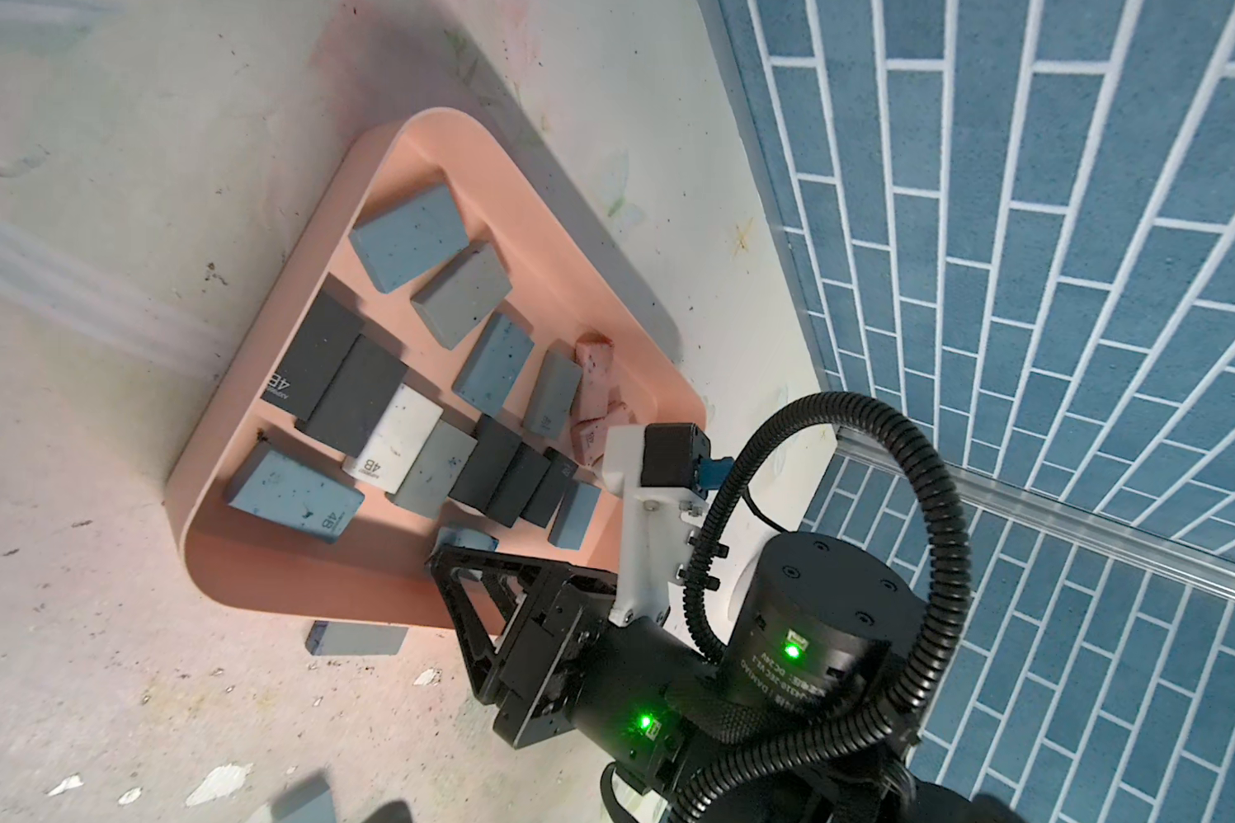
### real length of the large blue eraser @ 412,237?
4.5 cm

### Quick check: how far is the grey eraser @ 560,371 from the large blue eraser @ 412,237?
10.4 cm

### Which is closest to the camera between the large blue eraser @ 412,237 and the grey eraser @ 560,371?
The large blue eraser

